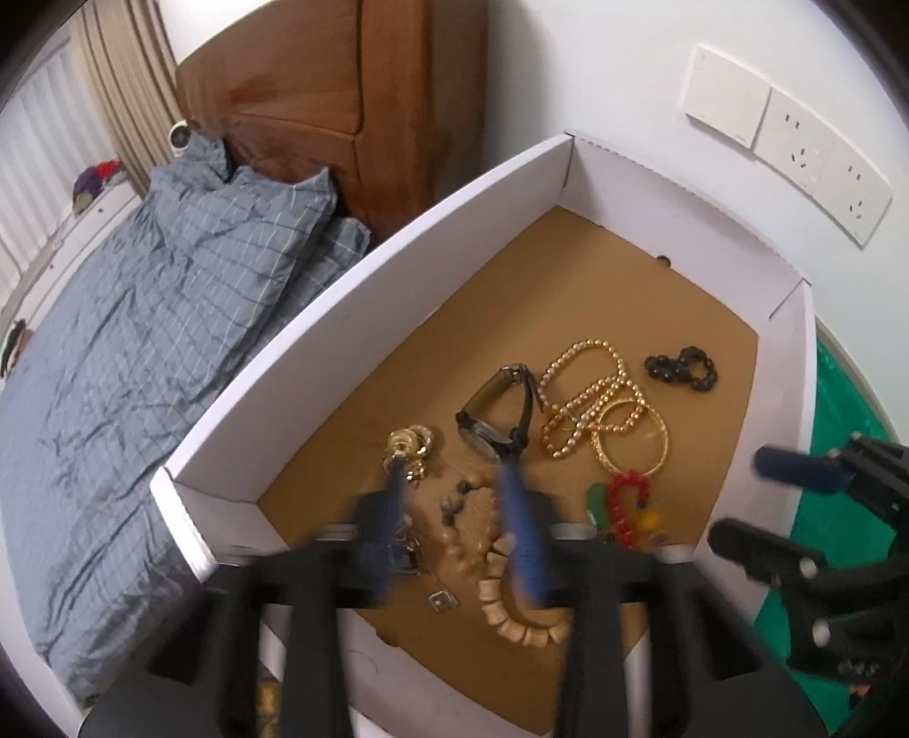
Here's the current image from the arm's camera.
width of the dark watch at (497, 447) in scene	2.6 inches
depth to the dark watch at (497, 447)	8.6 inches
